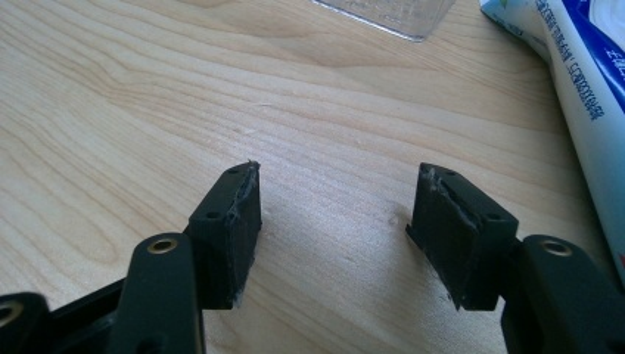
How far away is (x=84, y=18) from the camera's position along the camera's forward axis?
0.164m

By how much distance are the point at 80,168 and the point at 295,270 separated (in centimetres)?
9.0

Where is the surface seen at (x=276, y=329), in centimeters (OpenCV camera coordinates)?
(-1.0, 4.5, 9.3)

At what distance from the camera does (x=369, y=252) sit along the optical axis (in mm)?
105

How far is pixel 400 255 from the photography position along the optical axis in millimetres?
104

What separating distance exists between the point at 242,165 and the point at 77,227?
0.066 metres

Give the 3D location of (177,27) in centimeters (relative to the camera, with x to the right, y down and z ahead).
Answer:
(-6.7, -7.5, 16.0)

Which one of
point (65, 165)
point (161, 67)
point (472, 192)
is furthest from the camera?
point (161, 67)

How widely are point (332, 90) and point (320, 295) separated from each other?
0.277 feet

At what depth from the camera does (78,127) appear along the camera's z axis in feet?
0.424

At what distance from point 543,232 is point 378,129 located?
0.222 feet

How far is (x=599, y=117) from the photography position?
9.4 centimetres

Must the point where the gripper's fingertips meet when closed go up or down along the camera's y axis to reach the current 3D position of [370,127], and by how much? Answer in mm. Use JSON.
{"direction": "up", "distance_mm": 26}

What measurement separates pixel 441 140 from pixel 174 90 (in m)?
0.114

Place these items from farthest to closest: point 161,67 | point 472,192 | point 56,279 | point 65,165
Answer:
point 161,67
point 65,165
point 56,279
point 472,192

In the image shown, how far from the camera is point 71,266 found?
0.102m

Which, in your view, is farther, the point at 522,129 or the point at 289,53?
the point at 289,53

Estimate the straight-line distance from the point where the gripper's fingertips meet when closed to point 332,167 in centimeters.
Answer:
1.3

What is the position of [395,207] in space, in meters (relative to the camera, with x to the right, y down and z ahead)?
(0.029, 0.011, 0.112)

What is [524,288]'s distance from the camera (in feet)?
0.204

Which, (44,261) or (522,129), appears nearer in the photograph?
(44,261)

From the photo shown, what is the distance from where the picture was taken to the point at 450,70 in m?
0.145

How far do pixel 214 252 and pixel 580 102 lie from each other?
11.8 centimetres

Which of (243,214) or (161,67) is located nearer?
(243,214)

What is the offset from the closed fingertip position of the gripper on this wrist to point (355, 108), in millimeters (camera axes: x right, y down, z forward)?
(10, -35, 21)

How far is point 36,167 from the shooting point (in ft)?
0.394

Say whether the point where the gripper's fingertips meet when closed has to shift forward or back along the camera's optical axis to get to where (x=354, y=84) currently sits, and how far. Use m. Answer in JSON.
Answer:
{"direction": "forward", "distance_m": 0.028}
